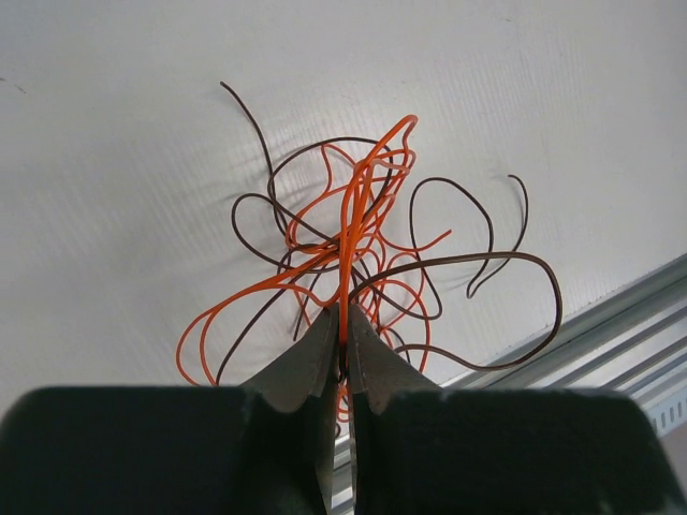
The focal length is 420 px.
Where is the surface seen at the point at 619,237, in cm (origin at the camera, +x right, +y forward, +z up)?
(23.2, 32.8, 2.4)

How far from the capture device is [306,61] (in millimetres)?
238

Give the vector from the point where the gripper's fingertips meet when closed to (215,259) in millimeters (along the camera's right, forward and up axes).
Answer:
(-67, 96, 22)

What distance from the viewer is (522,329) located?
31.9cm

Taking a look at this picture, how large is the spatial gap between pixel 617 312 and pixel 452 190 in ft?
0.65

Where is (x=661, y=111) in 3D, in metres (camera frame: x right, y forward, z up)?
(0.257, 0.315, 0.122)

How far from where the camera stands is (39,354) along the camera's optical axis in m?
0.23

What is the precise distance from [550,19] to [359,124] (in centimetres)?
15.5

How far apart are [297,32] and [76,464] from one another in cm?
25.0

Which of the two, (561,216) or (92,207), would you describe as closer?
(92,207)

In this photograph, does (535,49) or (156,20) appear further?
(535,49)

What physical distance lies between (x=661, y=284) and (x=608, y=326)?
6.4cm

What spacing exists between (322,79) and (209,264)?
4.95 inches

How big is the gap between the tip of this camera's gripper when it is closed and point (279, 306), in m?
0.12

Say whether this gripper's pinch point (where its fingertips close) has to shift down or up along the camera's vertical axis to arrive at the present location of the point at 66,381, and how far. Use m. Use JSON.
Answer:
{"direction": "down", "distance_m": 0.047}

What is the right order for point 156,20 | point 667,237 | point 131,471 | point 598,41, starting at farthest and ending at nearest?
1. point 667,237
2. point 598,41
3. point 156,20
4. point 131,471

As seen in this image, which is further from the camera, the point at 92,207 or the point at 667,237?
the point at 667,237

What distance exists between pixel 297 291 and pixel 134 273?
92 mm

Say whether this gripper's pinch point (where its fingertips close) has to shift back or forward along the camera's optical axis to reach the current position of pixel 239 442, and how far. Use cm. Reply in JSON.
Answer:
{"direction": "back", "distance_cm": 11.1}

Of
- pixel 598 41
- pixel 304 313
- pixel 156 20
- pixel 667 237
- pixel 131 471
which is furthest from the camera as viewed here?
pixel 667 237

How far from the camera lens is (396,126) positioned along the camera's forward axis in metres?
0.26

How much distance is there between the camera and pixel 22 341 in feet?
0.75

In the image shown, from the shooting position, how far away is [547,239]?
309 mm

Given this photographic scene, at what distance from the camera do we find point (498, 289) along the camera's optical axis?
1.001ft

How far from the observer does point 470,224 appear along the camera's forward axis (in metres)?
0.29

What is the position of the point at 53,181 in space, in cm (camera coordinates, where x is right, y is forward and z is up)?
(-14.3, 21.7, 4.4)

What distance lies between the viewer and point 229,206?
0.24 m
